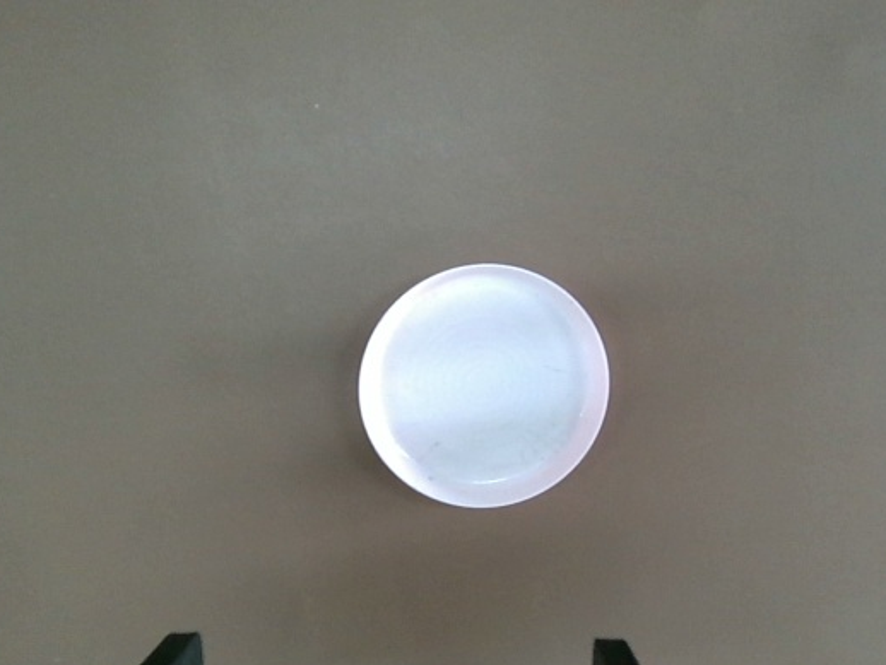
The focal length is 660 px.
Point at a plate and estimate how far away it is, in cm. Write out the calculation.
Position in the image: (483, 371)
Endpoints: (360, 385), (608, 385)
Size in pixels = 608 - 360 = 248 px
True size ≈ 18.4 cm
Distance from the camera = focal length × true size / size in pixels = 660 × 18.4 / 248 = 49.0 cm
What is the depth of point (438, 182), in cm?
46.5
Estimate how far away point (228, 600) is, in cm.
54.3
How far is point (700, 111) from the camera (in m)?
0.46
